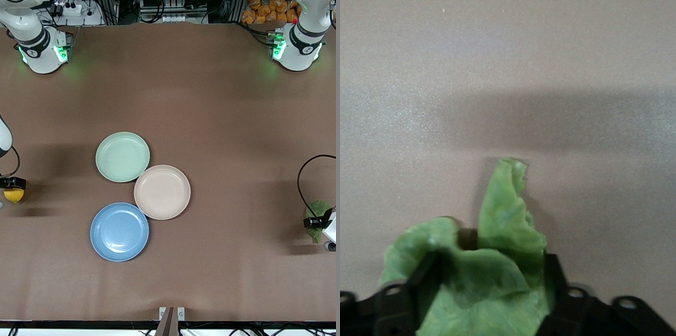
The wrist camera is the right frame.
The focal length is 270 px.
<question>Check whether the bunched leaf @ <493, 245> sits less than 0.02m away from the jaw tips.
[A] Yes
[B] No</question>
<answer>B</answer>
